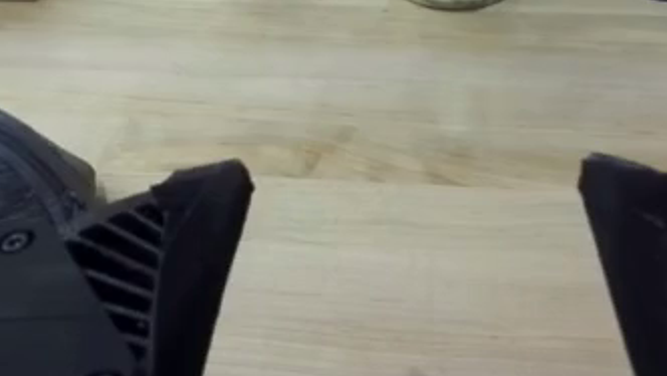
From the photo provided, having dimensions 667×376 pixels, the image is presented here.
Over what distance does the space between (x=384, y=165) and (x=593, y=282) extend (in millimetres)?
131

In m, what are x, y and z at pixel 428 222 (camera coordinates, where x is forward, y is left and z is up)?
(0.381, -0.050, -0.018)

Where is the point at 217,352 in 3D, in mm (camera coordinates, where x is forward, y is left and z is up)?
(339, 50, -72)

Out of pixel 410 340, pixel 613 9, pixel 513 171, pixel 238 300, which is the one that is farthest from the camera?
pixel 613 9

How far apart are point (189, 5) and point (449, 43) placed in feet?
0.653

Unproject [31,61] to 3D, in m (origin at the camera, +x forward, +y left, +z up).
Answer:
(0.515, 0.203, 0.087)

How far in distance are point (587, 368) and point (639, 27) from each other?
280 mm

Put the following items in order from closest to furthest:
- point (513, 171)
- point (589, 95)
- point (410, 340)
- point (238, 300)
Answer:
point (410, 340)
point (238, 300)
point (513, 171)
point (589, 95)

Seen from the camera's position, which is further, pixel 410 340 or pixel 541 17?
pixel 541 17

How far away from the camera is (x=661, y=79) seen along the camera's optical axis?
1.472 ft

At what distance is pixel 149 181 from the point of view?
42.0 cm

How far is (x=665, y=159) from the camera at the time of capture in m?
0.397

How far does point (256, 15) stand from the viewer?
1.758ft

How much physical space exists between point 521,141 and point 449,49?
0.338 feet

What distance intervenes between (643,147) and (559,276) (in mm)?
110

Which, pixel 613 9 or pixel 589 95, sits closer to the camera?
pixel 589 95

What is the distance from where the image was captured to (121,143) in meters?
0.445

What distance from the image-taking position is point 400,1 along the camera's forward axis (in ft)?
1.759

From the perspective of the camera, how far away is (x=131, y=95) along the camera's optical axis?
0.478 metres

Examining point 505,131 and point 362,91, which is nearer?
point 505,131

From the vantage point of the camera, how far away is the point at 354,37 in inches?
19.98

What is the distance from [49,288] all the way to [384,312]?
0.741ft

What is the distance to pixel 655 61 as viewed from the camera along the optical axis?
0.463 m
